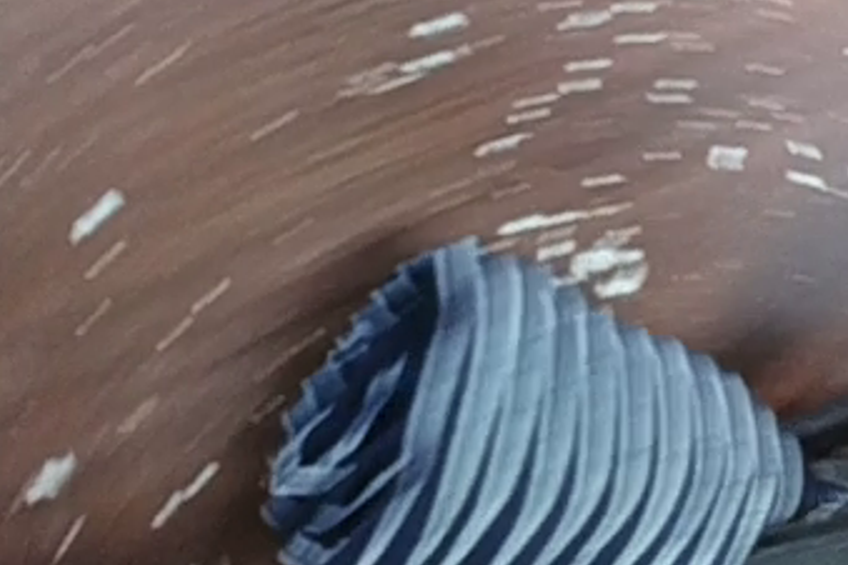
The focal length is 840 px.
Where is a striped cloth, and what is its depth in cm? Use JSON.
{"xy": [504, 456], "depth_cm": 11.8}
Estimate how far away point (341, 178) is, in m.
0.164
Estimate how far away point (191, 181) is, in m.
0.152
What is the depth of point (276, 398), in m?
0.151
